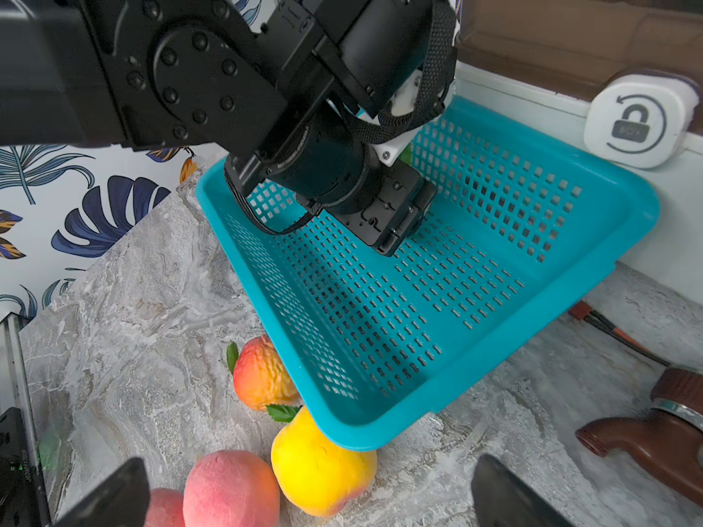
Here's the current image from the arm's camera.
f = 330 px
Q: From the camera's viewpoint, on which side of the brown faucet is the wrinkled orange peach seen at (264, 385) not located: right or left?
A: right
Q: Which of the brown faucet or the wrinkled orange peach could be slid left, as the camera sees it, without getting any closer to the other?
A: the wrinkled orange peach
